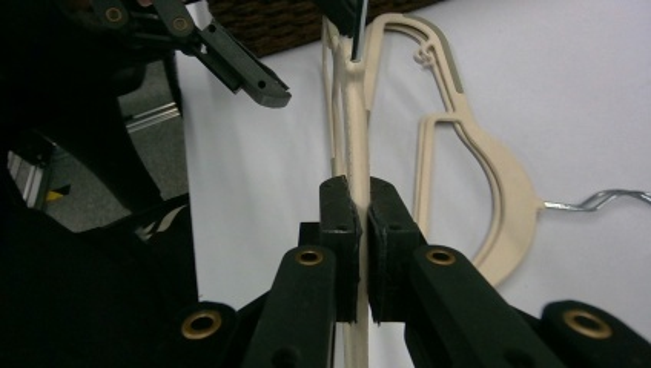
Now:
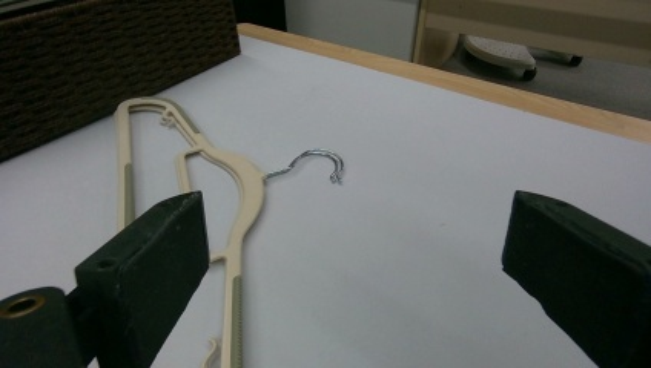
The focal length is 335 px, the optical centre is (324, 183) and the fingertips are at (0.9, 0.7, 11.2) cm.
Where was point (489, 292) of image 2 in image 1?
out of view
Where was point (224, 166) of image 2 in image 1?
[484, 161]
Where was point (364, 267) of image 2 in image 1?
out of view
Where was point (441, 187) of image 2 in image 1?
out of view
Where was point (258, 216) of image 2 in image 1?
[511, 274]
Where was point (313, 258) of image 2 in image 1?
out of view
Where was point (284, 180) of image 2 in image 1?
[571, 221]
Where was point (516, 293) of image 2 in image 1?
out of view
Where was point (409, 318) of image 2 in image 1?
out of view
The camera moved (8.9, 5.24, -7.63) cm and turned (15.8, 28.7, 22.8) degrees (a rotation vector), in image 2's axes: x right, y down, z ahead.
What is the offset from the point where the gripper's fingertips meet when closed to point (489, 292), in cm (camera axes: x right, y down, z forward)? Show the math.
Match in image 1: out of view, so can't triangulate
Estimated depth ≈ 23.4 cm
Right of the camera = (x - centre x) * depth / focal length = (489 - 324) * 23.4 / 335 = 11.5 cm
Down from the camera = (y - centre y) * depth / focal length = (292 - 183) * 23.4 / 335 = 7.6 cm
Offset = (right, down, depth) - fingertips = (11.5, 7.6, 23.4) - (0.9, 0.7, 11.2) = (10.6, 6.9, 12.2) cm
Between the fingers? no
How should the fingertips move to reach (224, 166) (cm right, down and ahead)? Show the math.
Match in image 1: (484, 161)
Lens distortion: small
With the camera's turn undone = (484, 161) rotated by (-15.8, -28.7, -22.8) degrees = (308, 228)
Disparity in x = 308 - 224 = 84 px
Pixels from centre = 308 - 324 = -16 px
Depth = (focal length * move right - pixels from centre * move ahead) / disparity = (335 * 8.9 - (-16) * (-7.63)) / 84 = (2981.5 - 122.08) / 84 = 2859.42 / 84 = 34.0 cm
Right of the camera = (x - centre x) * depth / focal length = (224 - 324) * 34.0 / 335 = -10.1 cm
Down from the camera = (y - centre y) * depth / focal length = (166 - 183) * 34.0 / 335 = -1.7 cm
Offset = (right, down, depth) - fingertips = (-10.1, -1.7, 34.0) - (0.9, 0.7, 11.2) = (-11.0, -2.4, 22.8) cm
Between the fingers? no
